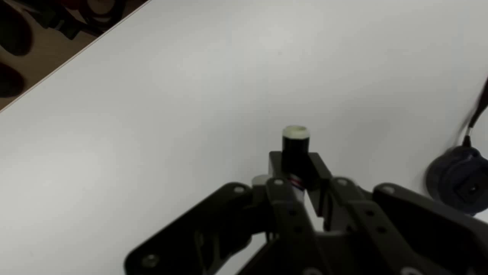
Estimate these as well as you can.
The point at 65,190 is 0.0 inches above the table.
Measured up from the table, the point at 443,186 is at 0.9 inches.
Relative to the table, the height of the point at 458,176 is 1.1 inches.
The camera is 11.6 inches above the table.
